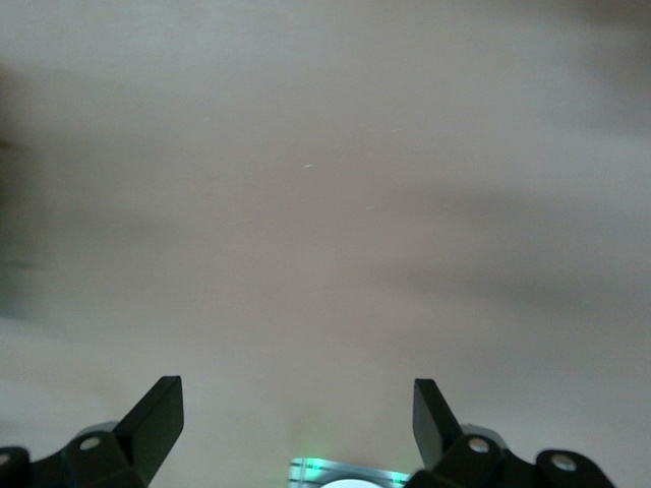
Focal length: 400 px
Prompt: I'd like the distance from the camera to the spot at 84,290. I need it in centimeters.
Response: approx. 56.0 cm

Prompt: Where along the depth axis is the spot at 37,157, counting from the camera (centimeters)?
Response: approx. 49.2 cm

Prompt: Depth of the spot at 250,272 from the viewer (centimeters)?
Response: approx. 52.9 cm

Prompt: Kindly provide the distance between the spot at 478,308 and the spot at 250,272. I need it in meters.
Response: approx. 0.307 m

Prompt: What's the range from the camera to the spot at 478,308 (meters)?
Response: approx. 0.521 m

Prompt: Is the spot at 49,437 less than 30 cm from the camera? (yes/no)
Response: no

